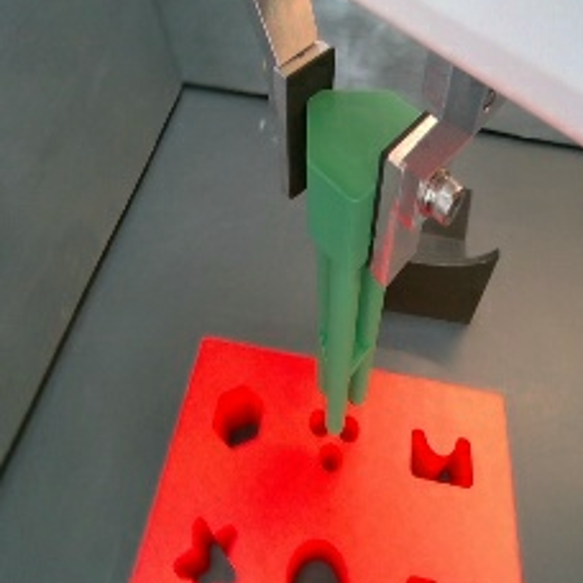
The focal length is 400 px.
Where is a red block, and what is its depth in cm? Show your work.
Pixel: (412, 499)
Edges: (162, 479), (510, 479)
Span in pixels = 510 - 162 = 348 px
Real span ≈ 22.8 cm
Distance from the camera = focal length · real span / span in pixels = 400 · 22.8 / 348 = 26.2 cm
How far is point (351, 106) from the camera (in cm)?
13.3
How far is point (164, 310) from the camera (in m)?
0.375
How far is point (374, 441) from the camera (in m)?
0.273
